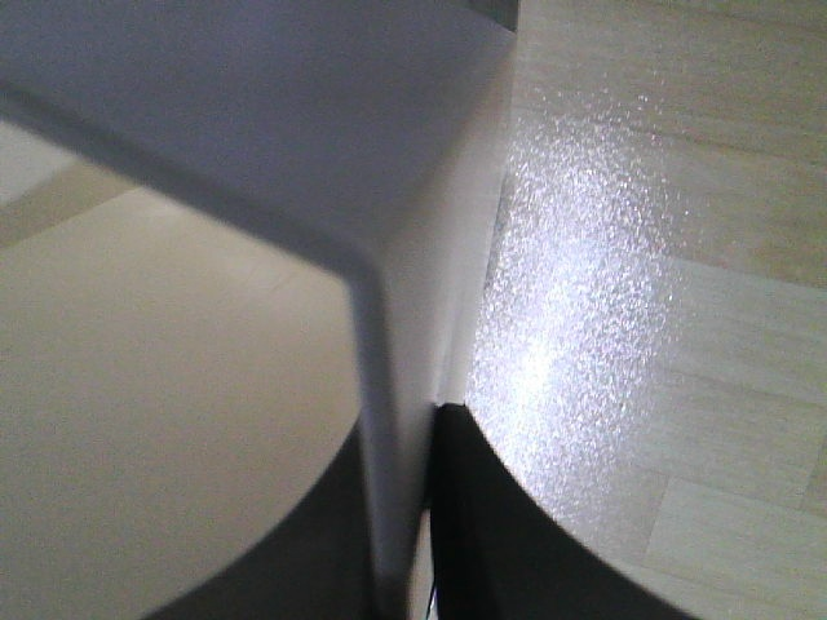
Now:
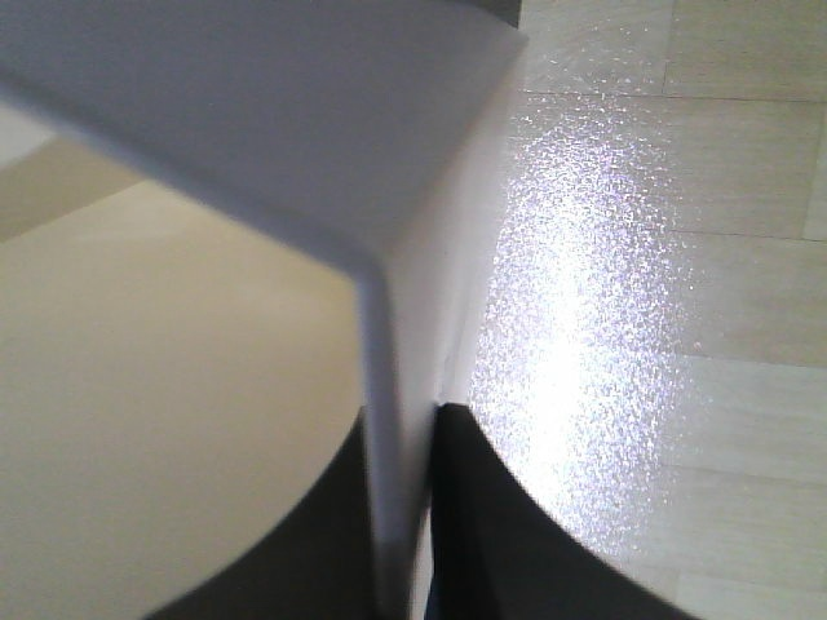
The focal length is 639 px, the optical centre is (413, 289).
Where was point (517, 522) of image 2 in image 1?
on the gripper
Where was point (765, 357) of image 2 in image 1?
[781, 275]
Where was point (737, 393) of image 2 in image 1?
[749, 307]
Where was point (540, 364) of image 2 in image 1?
[569, 261]
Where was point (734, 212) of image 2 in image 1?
[773, 134]
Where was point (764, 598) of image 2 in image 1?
[745, 511]
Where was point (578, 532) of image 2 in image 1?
[578, 428]
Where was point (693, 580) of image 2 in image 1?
[680, 486]
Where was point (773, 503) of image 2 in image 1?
[767, 417]
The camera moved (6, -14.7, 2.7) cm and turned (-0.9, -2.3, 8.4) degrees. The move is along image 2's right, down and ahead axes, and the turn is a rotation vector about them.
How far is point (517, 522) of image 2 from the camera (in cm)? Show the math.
In image 1: it moves with the camera, so can't triangulate
Depth by eye ~ 7.8 cm
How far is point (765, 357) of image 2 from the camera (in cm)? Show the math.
In image 1: (781, 275)
Lens distortion: small
With the camera's turn undone = (781, 275) rotated by (0.9, 2.3, -8.4) degrees = (809, 208)
Parallax in y = 208 - 357 = -149 px
Pixels from centre = 208 - 289 = -81 px
Depth = (focal length * move down - pixels from centre * move ahead) / parallax = (639 * (-14.7) - (-81) * 2.7) / (-149) = (-9393.3 - (-218.7)) / (-149) = -9174.6 / (-149) = 61.6 cm
